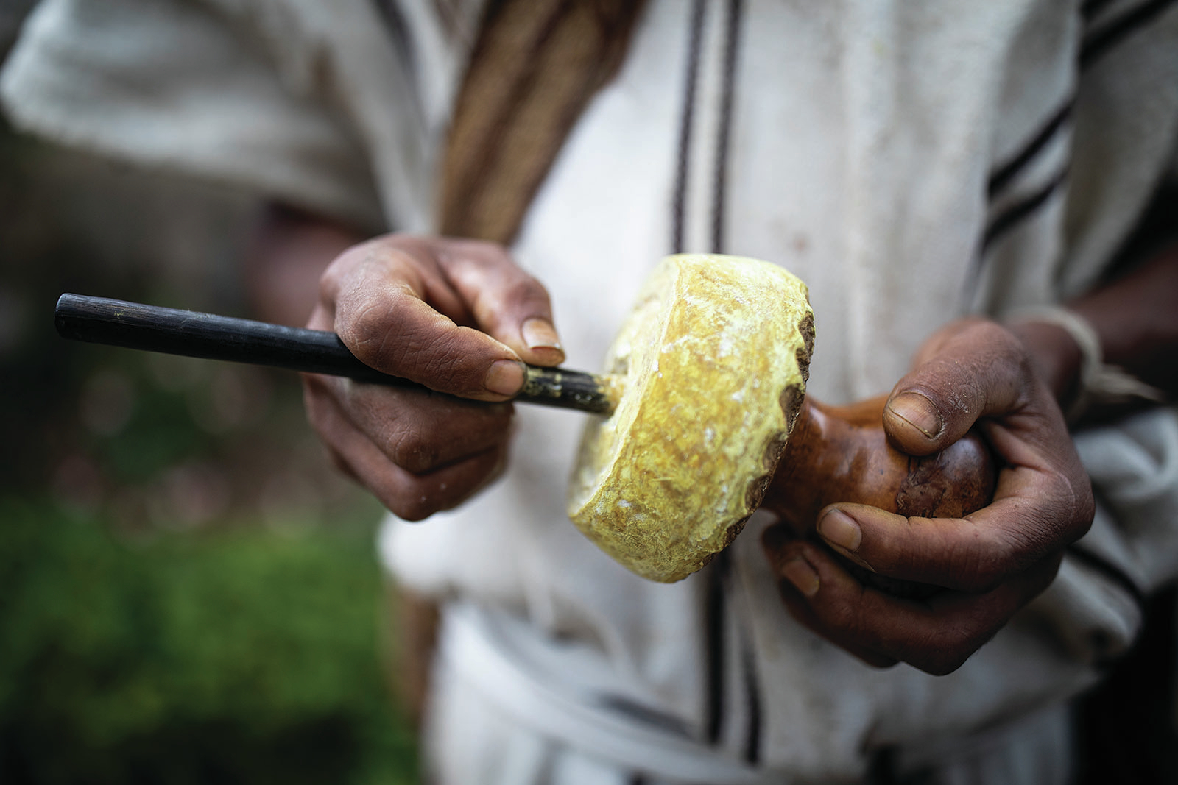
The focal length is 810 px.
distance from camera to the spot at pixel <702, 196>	312 mm.
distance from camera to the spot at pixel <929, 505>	257 mm.
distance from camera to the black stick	249 mm.
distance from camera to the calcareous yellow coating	243 mm.
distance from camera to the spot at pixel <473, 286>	292 mm.
